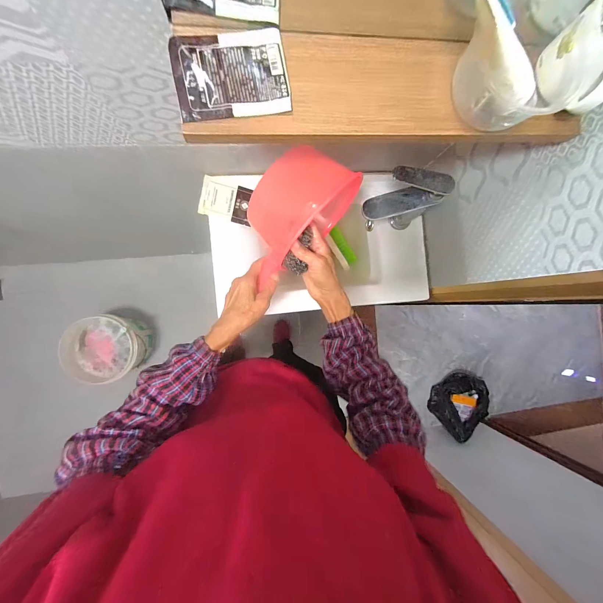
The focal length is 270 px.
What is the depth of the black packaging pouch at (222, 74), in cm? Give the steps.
Edges: (173, 80), (286, 70)
True size ≈ 10.9 cm
Size in the image = √((286 - 173)² + (80 - 70)²) = 113 px
Depth = focal length · true size / size in the image = 270 · 10.9 / 113 = 26.0 cm
